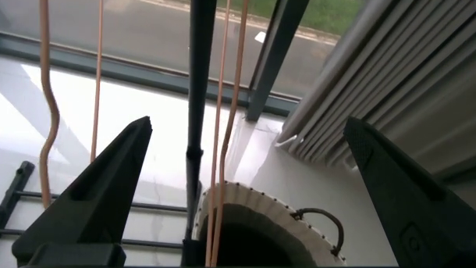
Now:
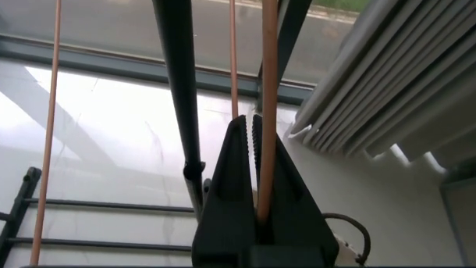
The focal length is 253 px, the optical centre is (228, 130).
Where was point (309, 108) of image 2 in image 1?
[296, 117]
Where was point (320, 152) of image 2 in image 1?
[304, 161]
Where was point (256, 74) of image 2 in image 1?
[247, 85]
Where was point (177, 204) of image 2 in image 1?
[167, 203]
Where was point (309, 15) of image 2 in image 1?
[298, 35]
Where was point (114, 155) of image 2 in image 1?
hidden
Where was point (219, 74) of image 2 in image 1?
[210, 83]
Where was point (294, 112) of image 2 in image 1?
[281, 122]
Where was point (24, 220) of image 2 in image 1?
[14, 212]
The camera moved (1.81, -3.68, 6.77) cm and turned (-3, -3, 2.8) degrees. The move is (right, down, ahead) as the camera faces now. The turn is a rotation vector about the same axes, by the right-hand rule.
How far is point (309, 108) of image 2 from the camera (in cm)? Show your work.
In image 1: (296, 117)
Lens distortion: small
With the camera's turn undone = (296, 117) rotated by (3, 3, -2.8) degrees = (310, 100)
Disparity in y = 100 − 108 = -8 px, too small to triangulate
Depth by eye ≈ 100.9 cm
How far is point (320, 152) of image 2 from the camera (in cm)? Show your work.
In image 1: (304, 161)
Lens distortion: small
With the camera's turn undone = (304, 161) rotated by (3, 3, -2.8) degrees = (319, 144)
Disparity in y = 144 − 152 = -8 px, too small to triangulate
Depth by eye ≈ 116.2 cm
